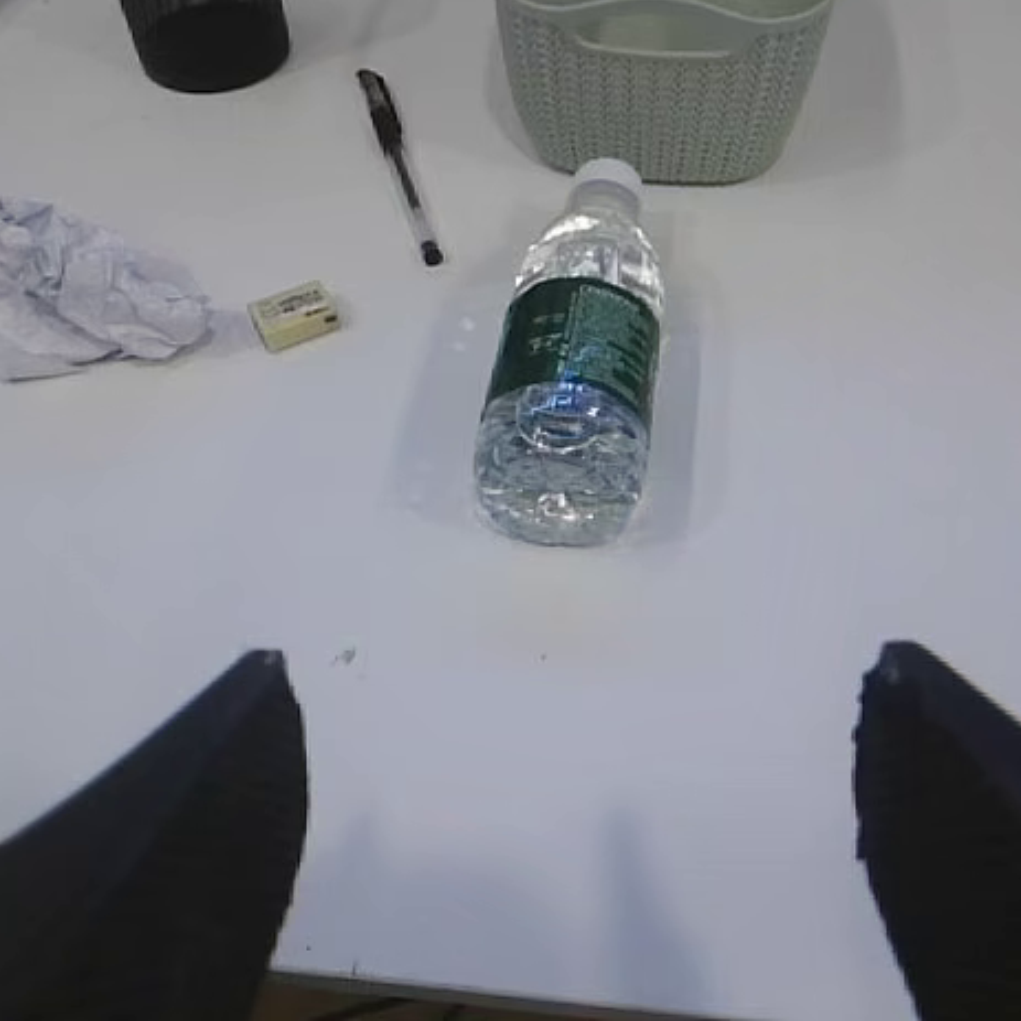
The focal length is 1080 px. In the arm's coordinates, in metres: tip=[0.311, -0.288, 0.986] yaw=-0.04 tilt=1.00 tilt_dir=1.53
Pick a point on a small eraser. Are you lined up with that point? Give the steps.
Small eraser: at (292, 312)
Where the gripper would land if it went straight down: (563, 968)
Gap right in the picture ≈ -0.110 m
Gap up in the picture ≈ 0.252 m
Picture right, in the arm's axes = (cos(yaw), sin(yaw)) = (cos(-0.04), sin(-0.04)) = (0.999, -0.040)
Picture up, in the arm's axes = (-sin(yaw), cos(yaw)) = (0.040, 0.999)
Move = gap right × picture right + gap up × picture up = -0.110 × (0.999, -0.040) + 0.252 × (0.040, 0.999) = (-0.100, 0.256) m
Goal = tip + move = (0.311, -0.288) + (-0.100, 0.256) = (0.211, -0.032) m
Distance to move = √((-0.100)² + 0.256²) = 0.275 m
Lined up (within 0.02 m)? 0.275 ≥ 0.02, so no
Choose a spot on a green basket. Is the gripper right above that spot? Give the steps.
Green basket: at (664, 54)
Where the gripper would land if it went straight down: (563, 968)
Gap right in the picture ≈ 0.045 m
Gap up in the picture ≈ 0.340 m
Picture right, in the arm's axes = (cos(yaw), sin(yaw)) = (cos(-0.04), sin(-0.04)) = (0.999, -0.040)
Picture up, in the arm's axes = (-sin(yaw), cos(yaw)) = (0.040, 0.999)
Move = gap right × picture right + gap up × picture up = 0.045 × (0.999, -0.040) + 0.340 × (0.040, 0.999) = (0.059, 0.338) m
Goal = tip + move = (0.311, -0.288) + (0.059, 0.338) = (0.370, 0.050) m
Distance to move = √(0.059² + 0.338²) = 0.343 m
Lined up (within 0.02 m)? 0.343 ≥ 0.02, so no
